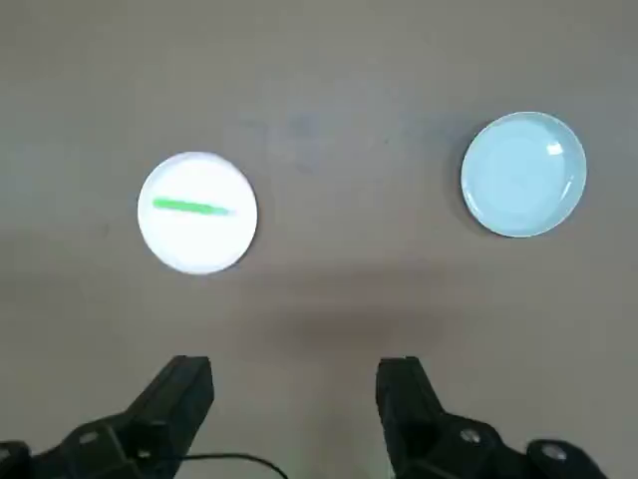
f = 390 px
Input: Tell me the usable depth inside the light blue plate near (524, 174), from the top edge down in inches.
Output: approximately 0.5 inches
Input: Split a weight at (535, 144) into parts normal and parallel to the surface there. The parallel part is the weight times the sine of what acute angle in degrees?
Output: approximately 3 degrees
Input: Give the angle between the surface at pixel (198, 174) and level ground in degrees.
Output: approximately 3 degrees
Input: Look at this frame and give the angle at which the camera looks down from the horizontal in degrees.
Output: approximately 83 degrees
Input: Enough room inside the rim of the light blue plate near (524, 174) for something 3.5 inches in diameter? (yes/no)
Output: yes
